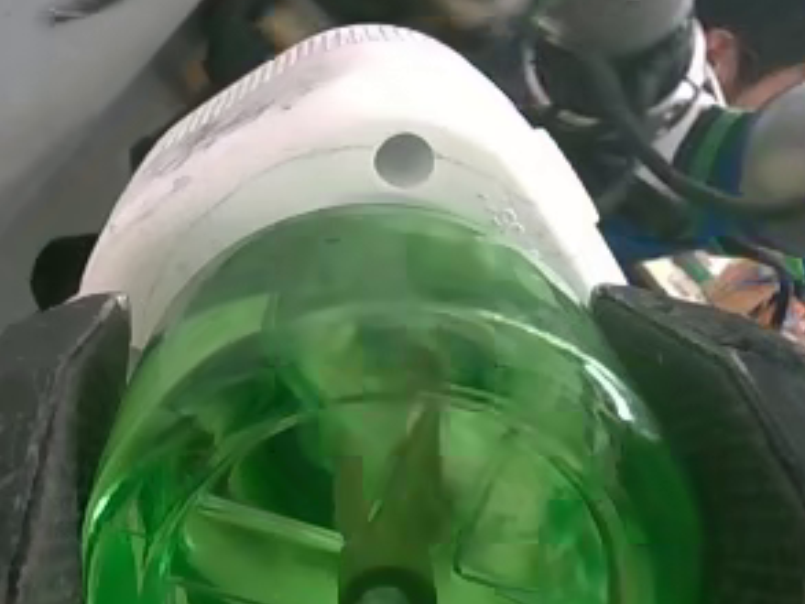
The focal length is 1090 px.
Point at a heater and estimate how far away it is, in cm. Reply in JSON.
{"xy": [344, 144], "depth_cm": 10.9}
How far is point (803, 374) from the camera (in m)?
0.074
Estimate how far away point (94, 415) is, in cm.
8.3
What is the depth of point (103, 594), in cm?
7.8
